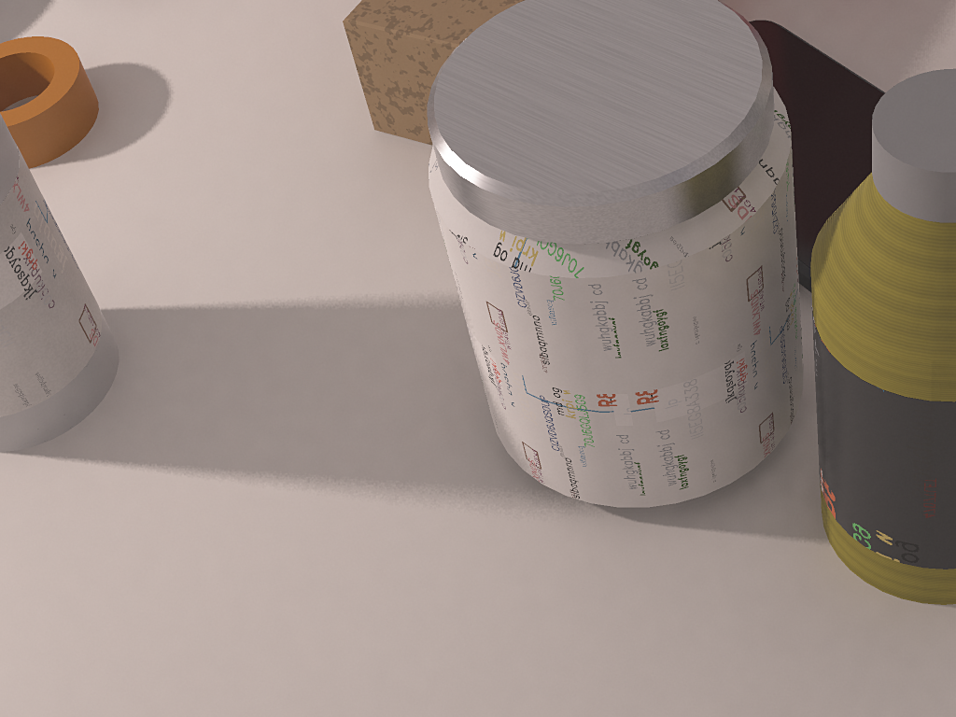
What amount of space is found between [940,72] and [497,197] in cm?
9.4

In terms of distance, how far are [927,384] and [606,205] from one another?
0.075 metres

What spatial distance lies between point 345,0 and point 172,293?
0.484ft

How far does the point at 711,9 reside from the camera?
1.237ft

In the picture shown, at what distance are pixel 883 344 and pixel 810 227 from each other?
0.142 m

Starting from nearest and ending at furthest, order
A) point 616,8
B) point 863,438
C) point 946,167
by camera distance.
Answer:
point 946,167 → point 863,438 → point 616,8

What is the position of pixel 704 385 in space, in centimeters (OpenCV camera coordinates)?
(5.3, 0.6, 38.6)

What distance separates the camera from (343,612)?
16.48 inches

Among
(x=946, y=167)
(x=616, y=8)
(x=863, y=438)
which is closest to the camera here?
(x=946, y=167)

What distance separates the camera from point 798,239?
0.465m

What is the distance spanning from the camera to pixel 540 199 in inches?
13.66

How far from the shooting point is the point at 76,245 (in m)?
0.533

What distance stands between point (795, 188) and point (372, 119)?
0.143 m

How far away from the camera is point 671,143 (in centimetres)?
34.9

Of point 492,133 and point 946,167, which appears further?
point 492,133

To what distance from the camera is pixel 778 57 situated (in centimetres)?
51.9

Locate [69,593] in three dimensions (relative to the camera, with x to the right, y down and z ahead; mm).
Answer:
(-109, 62, 439)

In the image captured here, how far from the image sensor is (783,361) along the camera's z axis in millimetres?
404

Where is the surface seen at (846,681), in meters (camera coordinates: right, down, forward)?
(0.085, 0.074, 0.381)

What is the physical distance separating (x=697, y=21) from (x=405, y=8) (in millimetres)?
154

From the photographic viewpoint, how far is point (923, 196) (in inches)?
12.30

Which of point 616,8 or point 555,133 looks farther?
point 616,8
